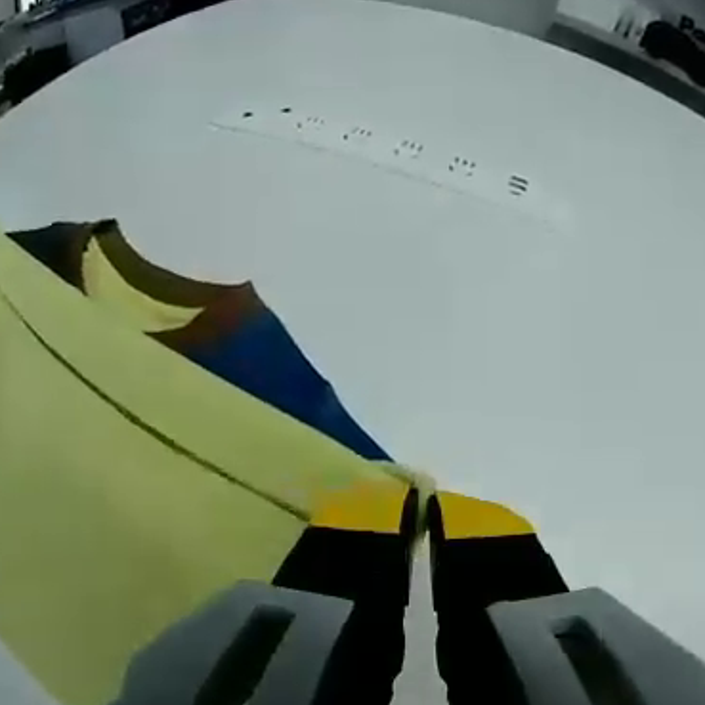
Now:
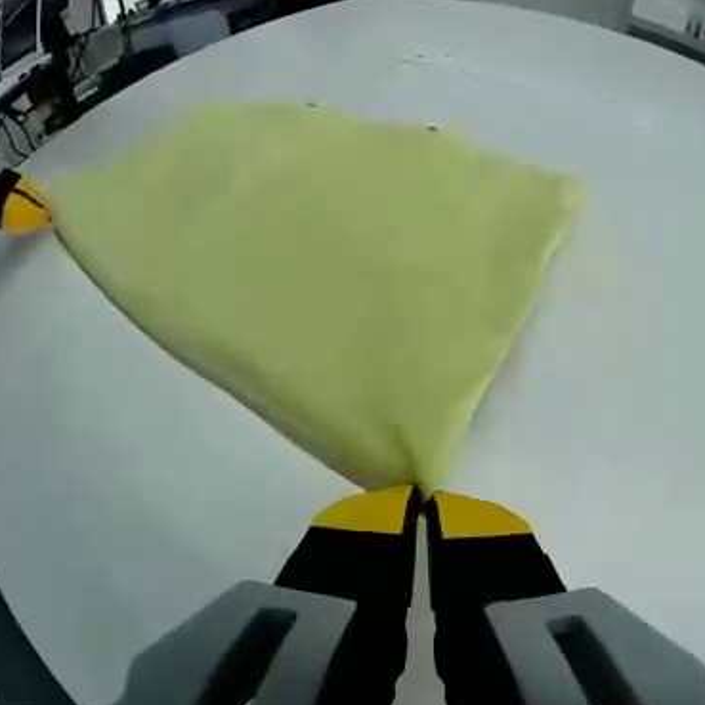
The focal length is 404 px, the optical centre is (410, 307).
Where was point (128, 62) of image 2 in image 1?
[28, 62]
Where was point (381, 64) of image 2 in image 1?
[211, 129]
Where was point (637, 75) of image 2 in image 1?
[560, 114]
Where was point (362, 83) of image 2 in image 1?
[173, 175]
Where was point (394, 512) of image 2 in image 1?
on the gripper
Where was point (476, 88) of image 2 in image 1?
[323, 180]
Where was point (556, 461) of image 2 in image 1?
out of view
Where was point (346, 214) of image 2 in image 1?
[109, 530]
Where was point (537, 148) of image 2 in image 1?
[390, 328]
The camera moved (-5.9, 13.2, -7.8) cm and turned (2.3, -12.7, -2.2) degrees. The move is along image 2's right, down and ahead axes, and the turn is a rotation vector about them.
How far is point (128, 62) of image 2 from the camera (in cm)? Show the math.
Match in image 1: (28, 62)
Lens distortion: too large to triangulate
Estimated depth: about 172.0 cm
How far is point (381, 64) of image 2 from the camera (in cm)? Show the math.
Match in image 1: (211, 129)
Lens distortion: too large to triangulate
Estimated depth: about 38.9 cm
